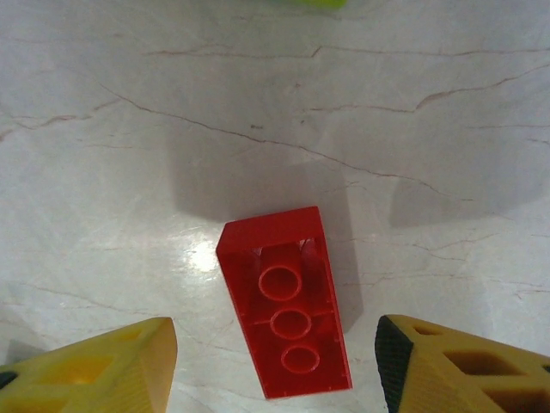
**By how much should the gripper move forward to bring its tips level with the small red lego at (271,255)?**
1.7 cm

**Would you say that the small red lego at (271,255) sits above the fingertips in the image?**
yes

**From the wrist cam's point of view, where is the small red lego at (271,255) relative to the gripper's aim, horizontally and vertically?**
0.1 cm left, 1.5 cm up

